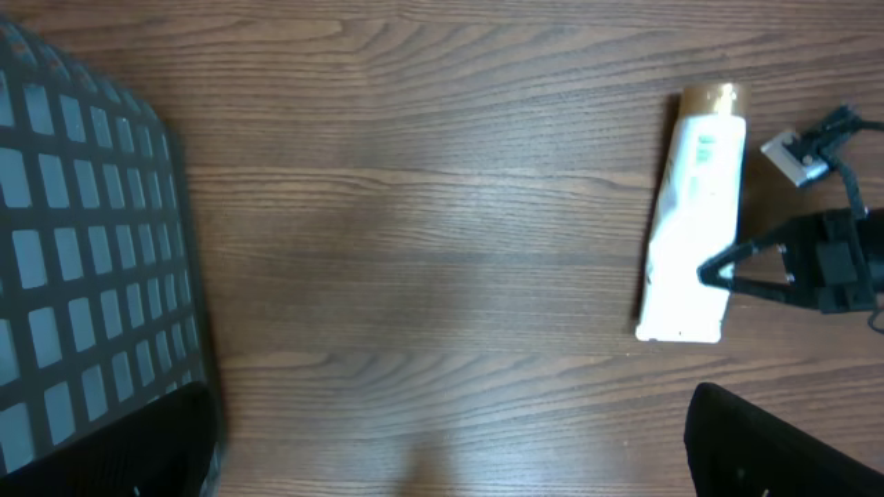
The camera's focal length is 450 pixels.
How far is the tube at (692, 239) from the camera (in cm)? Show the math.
Physical size ≈ 21.0 cm
Edge pixels: (678, 339), (715, 84)
Apparent size = sqrt((715 - 678)^2 + (339 - 84)^2) = 258 px
Distance from the camera = focal length * physical size / apparent size = 450 * 21.0 / 258 = 36.6 cm
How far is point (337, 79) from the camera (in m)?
0.379
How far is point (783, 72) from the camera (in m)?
0.380
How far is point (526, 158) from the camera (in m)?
0.386
